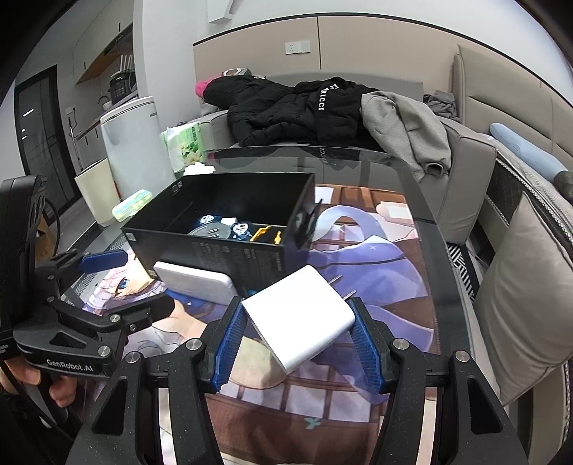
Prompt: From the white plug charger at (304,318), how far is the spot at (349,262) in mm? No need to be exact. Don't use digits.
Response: One hundred thirty-six millimetres

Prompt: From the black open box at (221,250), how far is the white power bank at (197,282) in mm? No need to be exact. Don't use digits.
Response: Forty-nine millimetres

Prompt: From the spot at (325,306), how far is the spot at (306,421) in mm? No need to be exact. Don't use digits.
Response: Eighty-eight millimetres

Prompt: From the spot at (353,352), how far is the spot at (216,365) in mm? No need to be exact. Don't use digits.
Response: One hundred fourteen millimetres

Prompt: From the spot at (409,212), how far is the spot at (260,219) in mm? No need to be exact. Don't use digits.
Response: Two hundred eleven millimetres

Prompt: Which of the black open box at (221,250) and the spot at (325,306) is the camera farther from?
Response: The black open box at (221,250)

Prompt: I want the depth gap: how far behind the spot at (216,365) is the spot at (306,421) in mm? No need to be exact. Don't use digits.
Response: Forty-three millimetres

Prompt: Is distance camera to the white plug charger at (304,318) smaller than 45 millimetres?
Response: No

